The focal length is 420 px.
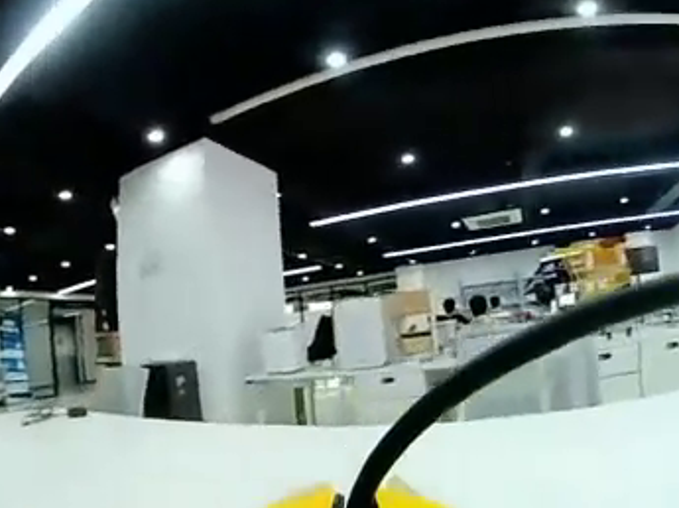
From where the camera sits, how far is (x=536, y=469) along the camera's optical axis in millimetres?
475

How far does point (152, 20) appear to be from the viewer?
212.3cm

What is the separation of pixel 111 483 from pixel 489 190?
16.072ft

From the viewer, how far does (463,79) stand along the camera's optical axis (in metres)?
3.048

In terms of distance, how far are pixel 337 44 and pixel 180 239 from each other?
177.2cm

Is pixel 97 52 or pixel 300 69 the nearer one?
pixel 97 52

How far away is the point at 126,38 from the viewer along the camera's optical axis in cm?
220.4

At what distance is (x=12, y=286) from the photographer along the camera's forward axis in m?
4.446

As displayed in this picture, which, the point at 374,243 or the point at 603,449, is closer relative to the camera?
the point at 603,449

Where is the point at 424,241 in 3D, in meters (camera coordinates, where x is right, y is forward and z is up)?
(1.045, 5.081, 0.163)

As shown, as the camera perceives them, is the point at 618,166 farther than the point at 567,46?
Yes

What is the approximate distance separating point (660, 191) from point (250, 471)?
245.48 inches

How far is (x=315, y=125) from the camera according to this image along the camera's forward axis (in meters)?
3.645

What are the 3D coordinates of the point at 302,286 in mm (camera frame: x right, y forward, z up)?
(-499, 5528, -433)

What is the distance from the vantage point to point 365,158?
4316 mm

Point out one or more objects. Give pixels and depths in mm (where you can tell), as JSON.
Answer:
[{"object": "black cable", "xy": [605, 306]}, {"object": "white pillar", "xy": [195, 308], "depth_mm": 2742}]

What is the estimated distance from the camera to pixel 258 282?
10.871 feet

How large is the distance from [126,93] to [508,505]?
3.332 meters
